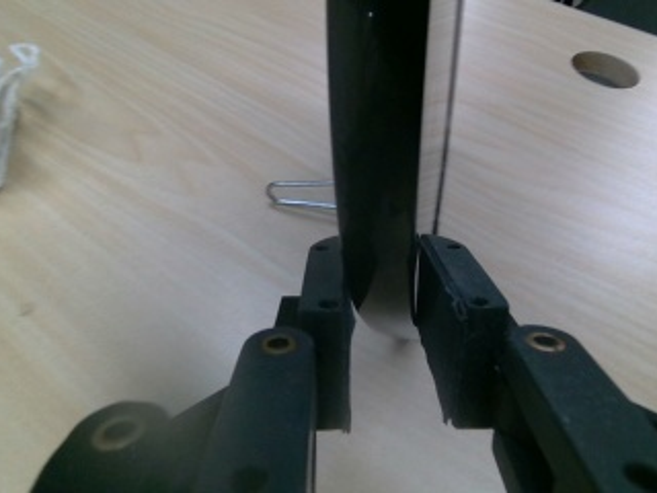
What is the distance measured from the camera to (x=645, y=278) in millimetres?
210

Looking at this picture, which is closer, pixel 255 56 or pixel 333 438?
pixel 333 438

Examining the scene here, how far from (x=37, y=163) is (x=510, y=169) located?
25.8 cm

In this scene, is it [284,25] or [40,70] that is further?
[284,25]

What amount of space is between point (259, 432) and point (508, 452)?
0.141ft

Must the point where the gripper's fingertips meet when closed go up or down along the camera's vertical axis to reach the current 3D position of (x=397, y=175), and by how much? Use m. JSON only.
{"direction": "up", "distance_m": 0.019}

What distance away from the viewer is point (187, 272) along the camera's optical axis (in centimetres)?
20.2

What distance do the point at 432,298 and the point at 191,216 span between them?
15.9 centimetres

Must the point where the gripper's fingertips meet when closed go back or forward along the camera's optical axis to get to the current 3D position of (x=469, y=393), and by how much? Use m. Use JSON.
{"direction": "back", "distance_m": 0.033}

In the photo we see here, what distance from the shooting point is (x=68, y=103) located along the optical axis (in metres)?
0.269

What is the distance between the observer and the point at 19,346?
178 mm

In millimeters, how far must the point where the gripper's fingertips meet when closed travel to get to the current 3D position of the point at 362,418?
79

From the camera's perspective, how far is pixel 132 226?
21.6 cm

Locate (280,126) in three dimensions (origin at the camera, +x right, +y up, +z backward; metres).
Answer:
(-0.028, 0.071, -0.265)

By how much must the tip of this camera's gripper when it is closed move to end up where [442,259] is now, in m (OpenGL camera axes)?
(0.011, 0.004, 0.019)

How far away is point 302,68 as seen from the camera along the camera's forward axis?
301 millimetres

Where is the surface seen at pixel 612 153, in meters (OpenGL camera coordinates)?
(0.174, 0.057, -0.265)

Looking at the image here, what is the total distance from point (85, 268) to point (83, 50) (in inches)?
7.25

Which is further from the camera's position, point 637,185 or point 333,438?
point 637,185

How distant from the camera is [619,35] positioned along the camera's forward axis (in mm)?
352

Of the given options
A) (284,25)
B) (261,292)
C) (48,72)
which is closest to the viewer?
(261,292)

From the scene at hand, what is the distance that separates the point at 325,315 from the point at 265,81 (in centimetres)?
24.8

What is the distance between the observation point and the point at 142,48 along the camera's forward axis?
0.308 metres

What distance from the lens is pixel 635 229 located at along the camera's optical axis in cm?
22.9

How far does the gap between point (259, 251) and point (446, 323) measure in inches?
5.46

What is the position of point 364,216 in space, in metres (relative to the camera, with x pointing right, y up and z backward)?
(0.007, 0.006, -0.084)

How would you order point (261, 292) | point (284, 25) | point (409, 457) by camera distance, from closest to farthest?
1. point (409, 457)
2. point (261, 292)
3. point (284, 25)
